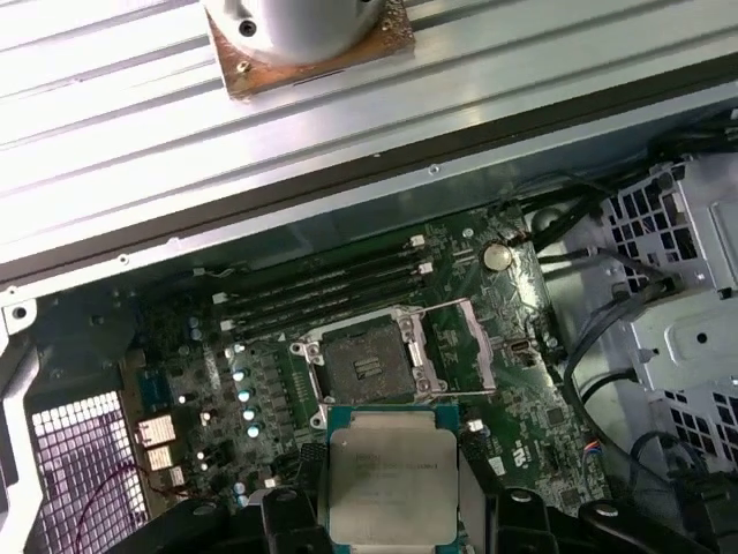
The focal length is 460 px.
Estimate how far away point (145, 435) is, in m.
0.306
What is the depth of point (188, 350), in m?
0.338
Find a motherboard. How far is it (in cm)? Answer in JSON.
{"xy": [429, 314], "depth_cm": 33.8}
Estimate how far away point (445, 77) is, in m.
0.371
